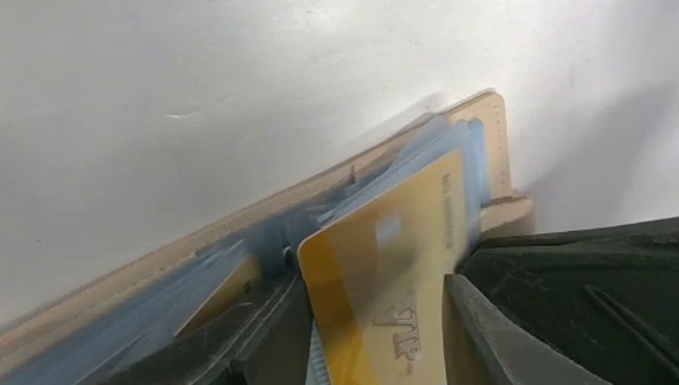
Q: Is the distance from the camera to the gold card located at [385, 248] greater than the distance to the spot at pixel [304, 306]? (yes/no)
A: yes
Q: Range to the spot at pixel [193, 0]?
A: 12.0 cm
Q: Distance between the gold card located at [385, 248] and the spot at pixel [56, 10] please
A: 9.4 cm
